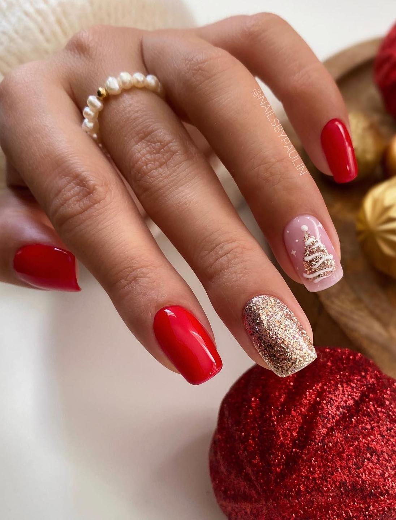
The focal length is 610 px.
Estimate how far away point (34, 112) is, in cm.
12.8
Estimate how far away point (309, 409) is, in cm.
11.7
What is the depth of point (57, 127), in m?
0.126
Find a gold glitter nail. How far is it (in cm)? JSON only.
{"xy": [278, 335], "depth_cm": 10.9}
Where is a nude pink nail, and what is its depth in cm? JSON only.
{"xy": [312, 253], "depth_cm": 11.7}
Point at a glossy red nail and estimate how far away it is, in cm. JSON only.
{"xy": [186, 345], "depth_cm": 11.1}
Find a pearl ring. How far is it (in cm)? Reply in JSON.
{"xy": [112, 91], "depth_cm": 13.1}
